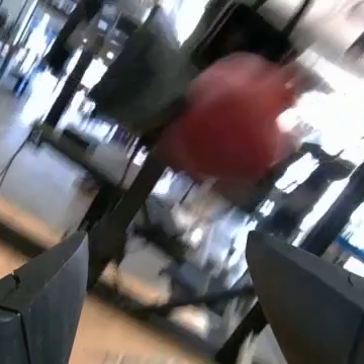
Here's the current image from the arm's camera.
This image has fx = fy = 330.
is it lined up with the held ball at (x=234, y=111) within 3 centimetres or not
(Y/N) N
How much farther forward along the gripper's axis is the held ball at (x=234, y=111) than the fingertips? Close to 11 millimetres.
